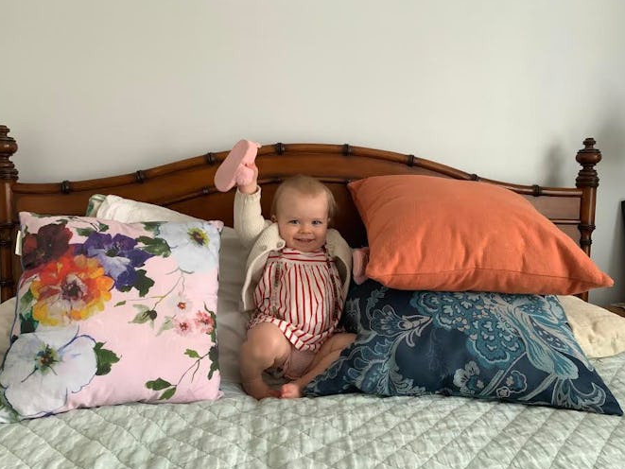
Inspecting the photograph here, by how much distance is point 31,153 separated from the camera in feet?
5.22

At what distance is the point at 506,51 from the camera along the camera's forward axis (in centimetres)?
169

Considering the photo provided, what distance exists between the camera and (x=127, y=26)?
1554 millimetres

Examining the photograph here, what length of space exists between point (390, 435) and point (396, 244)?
1.39 feet

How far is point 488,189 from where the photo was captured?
4.29 feet

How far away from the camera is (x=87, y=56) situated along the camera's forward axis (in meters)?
1.56

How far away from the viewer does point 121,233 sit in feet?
3.57

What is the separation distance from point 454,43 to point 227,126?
0.81 m

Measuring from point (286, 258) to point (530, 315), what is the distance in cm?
60

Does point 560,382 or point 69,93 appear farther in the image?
point 69,93

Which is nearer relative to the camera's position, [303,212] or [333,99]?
[303,212]

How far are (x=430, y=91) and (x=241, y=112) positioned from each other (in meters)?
0.64

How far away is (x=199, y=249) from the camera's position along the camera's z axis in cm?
112

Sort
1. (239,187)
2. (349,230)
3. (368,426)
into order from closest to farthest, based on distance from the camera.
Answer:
(368,426)
(239,187)
(349,230)

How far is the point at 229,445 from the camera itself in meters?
0.78

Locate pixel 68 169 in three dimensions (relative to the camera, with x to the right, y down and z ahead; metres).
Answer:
(-0.80, -0.21, 1.60)

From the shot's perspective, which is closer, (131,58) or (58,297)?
(58,297)

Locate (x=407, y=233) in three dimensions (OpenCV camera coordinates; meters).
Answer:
(0.21, 0.00, 1.12)

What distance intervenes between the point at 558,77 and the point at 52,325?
5.66 ft

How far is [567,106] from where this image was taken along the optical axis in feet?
5.73

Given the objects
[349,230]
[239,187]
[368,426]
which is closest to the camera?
[368,426]

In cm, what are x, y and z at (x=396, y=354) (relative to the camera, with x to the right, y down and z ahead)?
(17, 24, 100)

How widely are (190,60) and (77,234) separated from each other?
2.55ft
